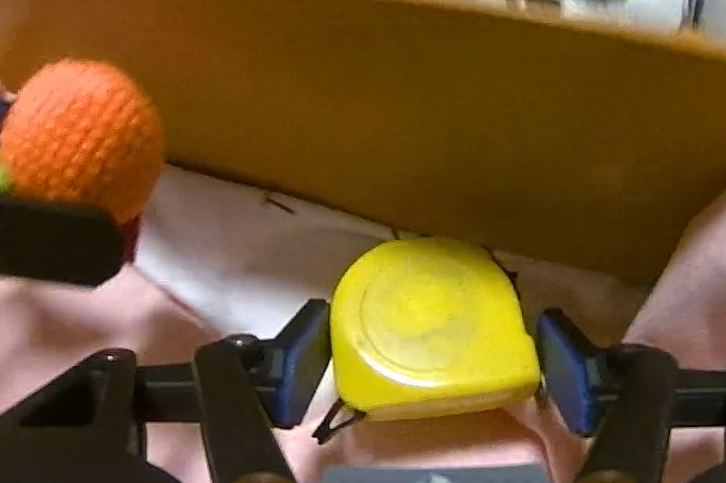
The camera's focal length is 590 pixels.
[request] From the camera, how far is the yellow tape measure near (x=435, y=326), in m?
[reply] About 0.132 m
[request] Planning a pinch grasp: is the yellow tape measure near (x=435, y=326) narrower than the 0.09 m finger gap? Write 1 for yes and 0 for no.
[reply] 1
